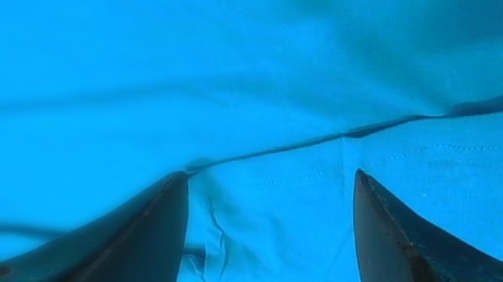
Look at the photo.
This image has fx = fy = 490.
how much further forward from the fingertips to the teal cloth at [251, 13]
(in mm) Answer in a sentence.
Moving straight along its axis, the tool tip reaches the level of the teal cloth at [251, 13] after 70 millimetres.
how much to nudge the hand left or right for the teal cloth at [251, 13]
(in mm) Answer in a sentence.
To line the gripper up with the teal cloth at [251, 13], it needs to move 8 millimetres left.
